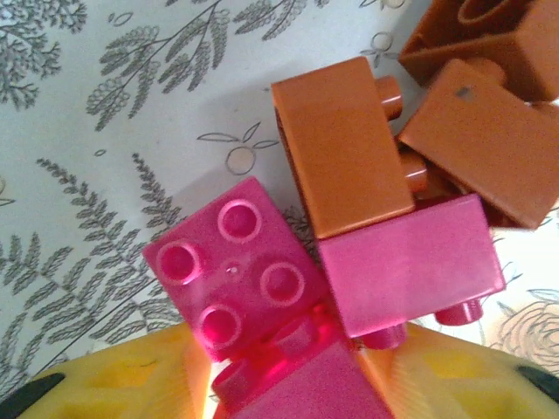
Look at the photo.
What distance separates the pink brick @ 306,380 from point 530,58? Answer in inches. I'd say 2.8 in.
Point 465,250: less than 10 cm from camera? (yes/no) Yes
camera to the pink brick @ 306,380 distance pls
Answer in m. Looks like 0.063 m.
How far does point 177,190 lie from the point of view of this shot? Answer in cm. 9.7 cm or so.
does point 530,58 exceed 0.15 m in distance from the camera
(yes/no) No
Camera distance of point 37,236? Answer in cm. Somewhere near 9.8 cm.
